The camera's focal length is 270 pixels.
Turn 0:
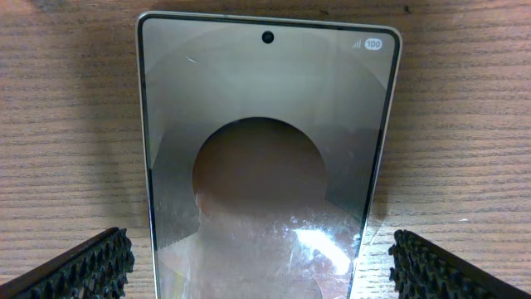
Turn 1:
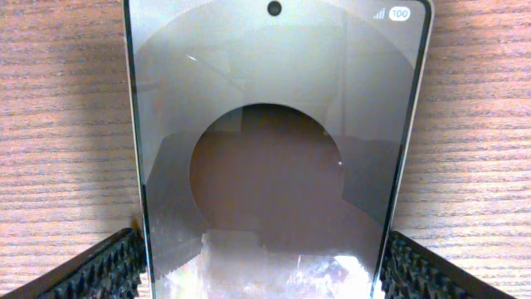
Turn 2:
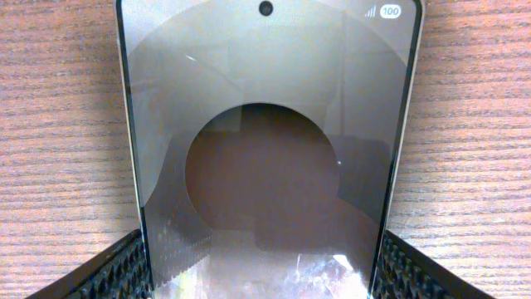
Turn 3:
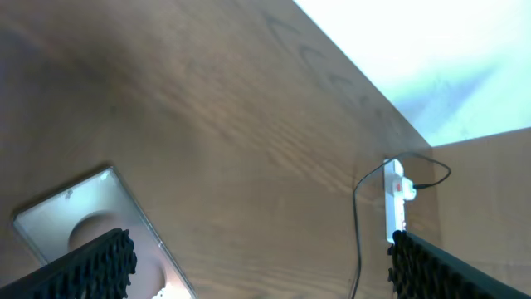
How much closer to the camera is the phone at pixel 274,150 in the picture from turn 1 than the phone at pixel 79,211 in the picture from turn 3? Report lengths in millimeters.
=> 149
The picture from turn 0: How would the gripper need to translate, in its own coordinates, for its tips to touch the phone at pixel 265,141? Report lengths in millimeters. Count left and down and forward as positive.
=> [0, -36, 10]
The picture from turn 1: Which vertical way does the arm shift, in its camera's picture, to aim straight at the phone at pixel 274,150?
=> up
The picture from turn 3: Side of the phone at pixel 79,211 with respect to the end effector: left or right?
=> left
